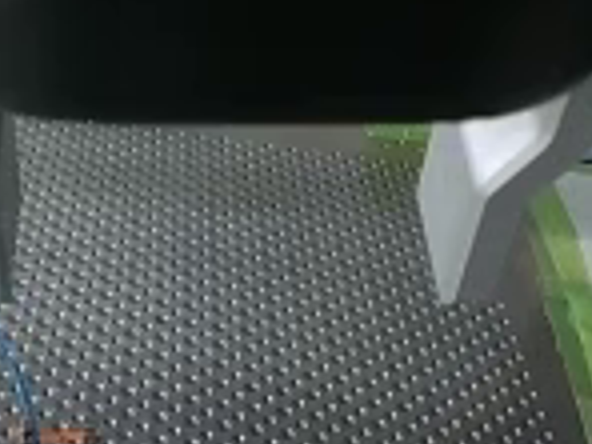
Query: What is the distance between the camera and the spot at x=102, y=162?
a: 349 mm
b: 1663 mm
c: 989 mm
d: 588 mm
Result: c
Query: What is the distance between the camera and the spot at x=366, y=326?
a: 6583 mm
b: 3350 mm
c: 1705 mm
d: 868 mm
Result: d
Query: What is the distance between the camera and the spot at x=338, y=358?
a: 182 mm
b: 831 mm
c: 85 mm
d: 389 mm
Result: b
